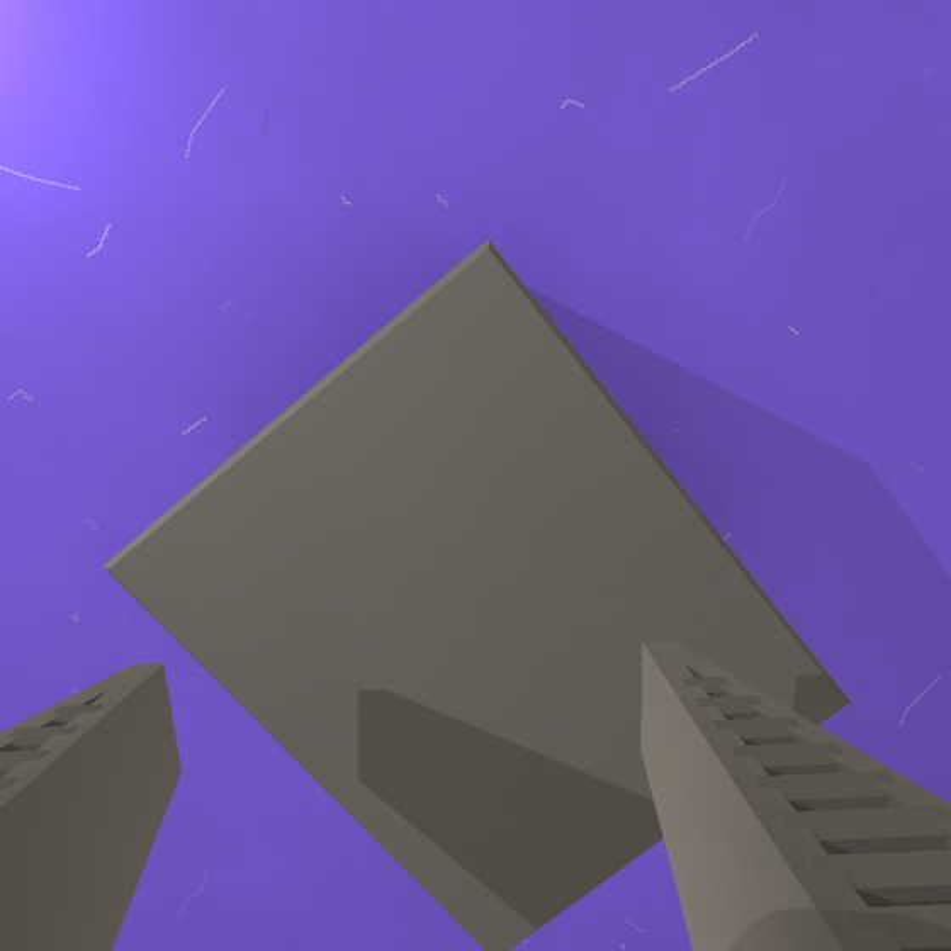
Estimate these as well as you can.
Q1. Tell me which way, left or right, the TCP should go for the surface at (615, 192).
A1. right

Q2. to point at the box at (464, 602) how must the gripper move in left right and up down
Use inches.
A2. right by 0.3, up by 0.2

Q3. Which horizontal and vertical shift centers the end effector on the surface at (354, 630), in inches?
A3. left by 0.4, up by 0.0

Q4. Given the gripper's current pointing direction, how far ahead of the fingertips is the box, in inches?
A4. 0.8

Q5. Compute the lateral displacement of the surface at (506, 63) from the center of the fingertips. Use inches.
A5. right by 0.6

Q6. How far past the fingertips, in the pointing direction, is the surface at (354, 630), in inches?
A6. 0.8

